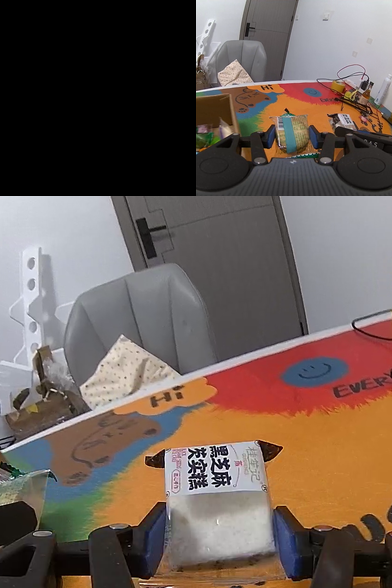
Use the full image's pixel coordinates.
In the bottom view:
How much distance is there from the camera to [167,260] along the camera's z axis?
6.029 ft

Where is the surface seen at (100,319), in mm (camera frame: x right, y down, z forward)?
(-309, -236, 1100)

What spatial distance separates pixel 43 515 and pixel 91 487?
0.221 feet

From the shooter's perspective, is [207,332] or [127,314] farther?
[127,314]

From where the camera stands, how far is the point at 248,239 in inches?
72.58

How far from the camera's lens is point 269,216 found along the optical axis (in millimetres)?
1796

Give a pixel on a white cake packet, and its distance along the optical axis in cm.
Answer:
(218, 521), 12.5 cm

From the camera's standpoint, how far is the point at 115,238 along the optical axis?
5.762 feet

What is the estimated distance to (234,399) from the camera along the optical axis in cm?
46.8

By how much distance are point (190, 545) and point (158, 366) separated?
96.8cm

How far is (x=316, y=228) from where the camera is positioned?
1.470 meters

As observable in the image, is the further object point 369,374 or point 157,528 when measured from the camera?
point 369,374

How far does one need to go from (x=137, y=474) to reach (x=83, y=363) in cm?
77.4

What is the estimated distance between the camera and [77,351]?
42.00 inches

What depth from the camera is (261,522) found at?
0.405 feet

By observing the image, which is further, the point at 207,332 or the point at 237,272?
the point at 237,272

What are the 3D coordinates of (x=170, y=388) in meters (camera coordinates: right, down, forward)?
(-0.040, -0.006, 0.562)

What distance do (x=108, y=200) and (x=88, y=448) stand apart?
5.482 ft
